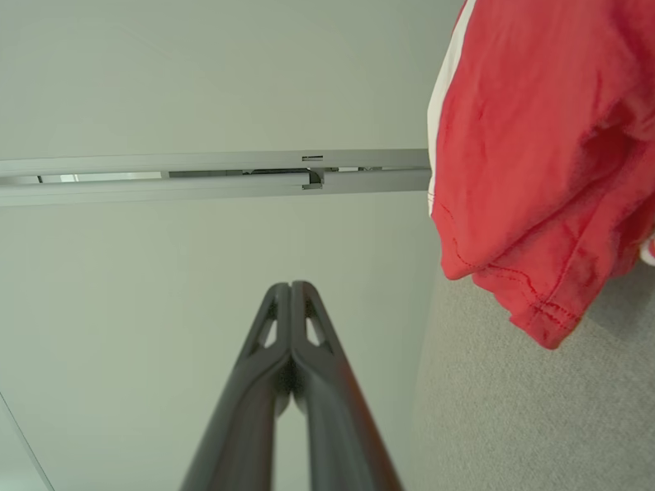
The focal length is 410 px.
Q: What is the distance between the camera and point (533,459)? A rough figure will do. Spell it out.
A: two hundred twenty-two millimetres
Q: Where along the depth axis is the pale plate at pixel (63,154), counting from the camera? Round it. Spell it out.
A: pale plate not found
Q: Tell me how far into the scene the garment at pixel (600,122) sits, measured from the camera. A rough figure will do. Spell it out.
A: one hundred nineteen millimetres
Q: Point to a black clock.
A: not in the image
